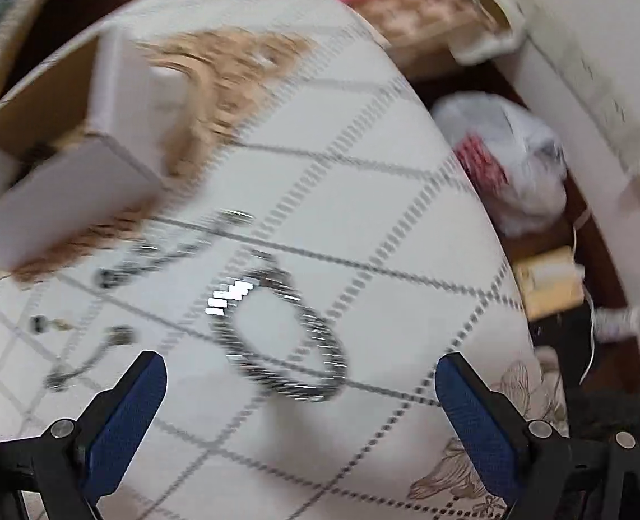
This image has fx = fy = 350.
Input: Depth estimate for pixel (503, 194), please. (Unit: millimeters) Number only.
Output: 481
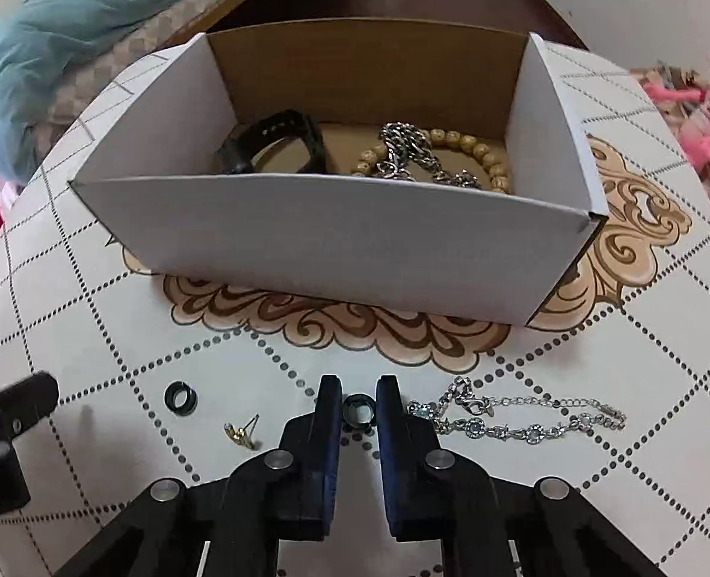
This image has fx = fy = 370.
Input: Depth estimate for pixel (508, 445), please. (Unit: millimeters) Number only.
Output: 118
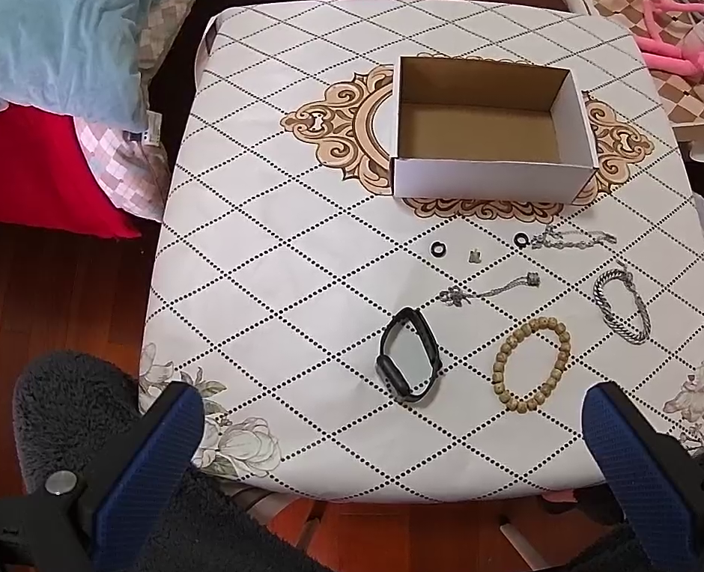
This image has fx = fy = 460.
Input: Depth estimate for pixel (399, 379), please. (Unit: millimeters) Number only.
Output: 366
